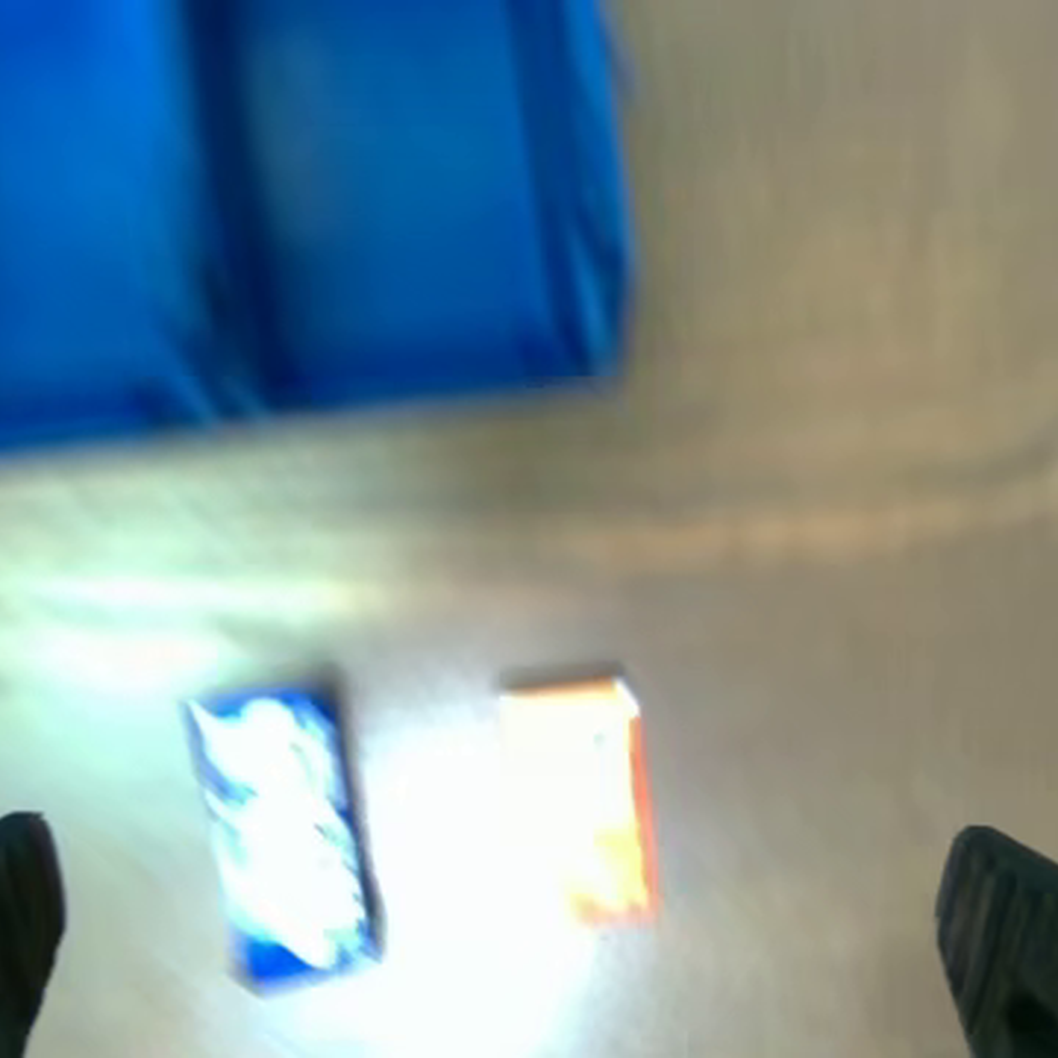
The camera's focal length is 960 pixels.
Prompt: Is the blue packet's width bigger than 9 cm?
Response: No.

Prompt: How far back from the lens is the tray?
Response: 26.9 cm.

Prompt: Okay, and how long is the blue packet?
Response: 8.5 cm.

